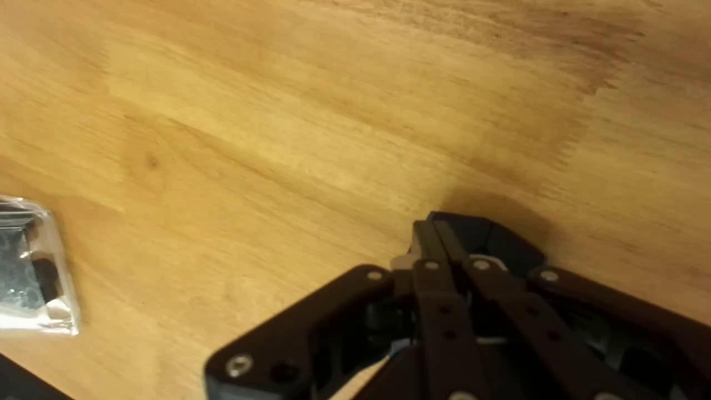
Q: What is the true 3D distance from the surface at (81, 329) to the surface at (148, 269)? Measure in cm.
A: 11.1 centimetres
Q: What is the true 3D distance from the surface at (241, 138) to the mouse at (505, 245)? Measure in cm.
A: 14.5 centimetres
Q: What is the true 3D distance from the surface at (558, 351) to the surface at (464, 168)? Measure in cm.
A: 11.3 centimetres
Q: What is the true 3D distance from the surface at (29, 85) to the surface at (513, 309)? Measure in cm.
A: 31.5 centimetres
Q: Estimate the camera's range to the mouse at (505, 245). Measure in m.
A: 0.174 metres
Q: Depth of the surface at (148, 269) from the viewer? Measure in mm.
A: 281 millimetres
